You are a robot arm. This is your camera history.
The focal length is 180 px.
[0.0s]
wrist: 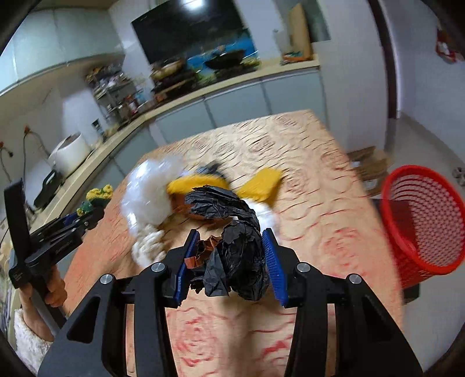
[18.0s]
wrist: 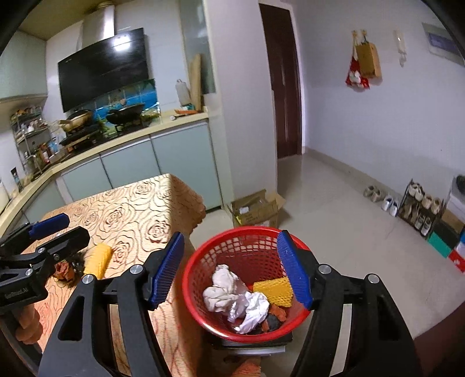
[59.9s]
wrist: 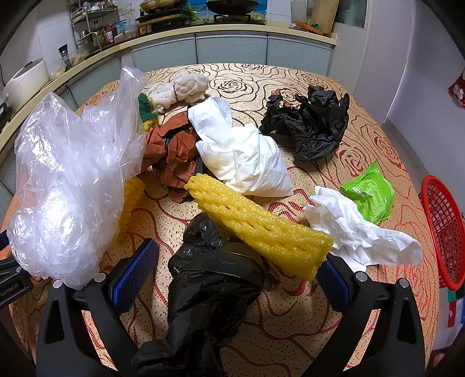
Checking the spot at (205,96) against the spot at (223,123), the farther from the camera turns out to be the spot at (205,96).
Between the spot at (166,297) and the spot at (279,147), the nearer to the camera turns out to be the spot at (166,297).
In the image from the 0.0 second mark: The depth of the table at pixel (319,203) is 22.7 cm.
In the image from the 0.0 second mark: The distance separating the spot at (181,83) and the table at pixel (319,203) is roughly 115.6 cm.
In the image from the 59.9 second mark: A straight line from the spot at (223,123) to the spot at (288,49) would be 94.4 cm long.
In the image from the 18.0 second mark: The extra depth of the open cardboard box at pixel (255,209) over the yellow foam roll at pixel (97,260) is 79.8 cm.
